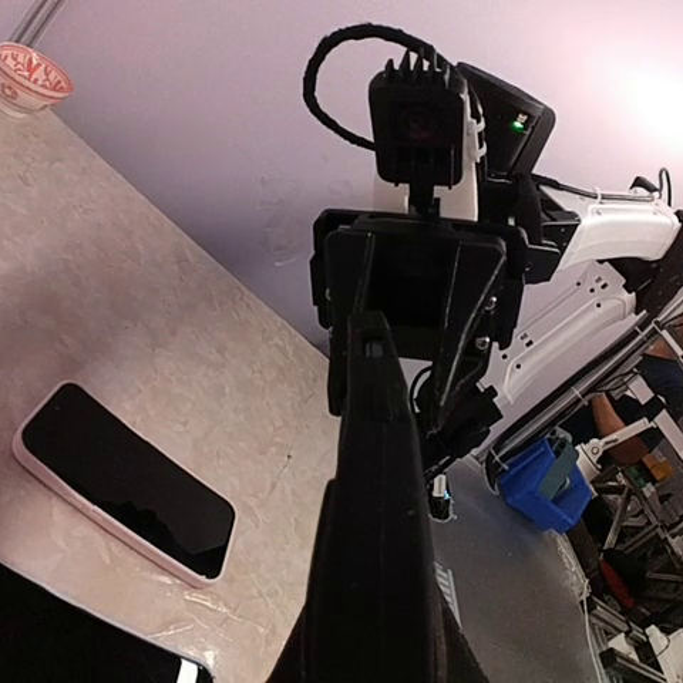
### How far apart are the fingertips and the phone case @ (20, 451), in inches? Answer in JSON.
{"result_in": 9.2}

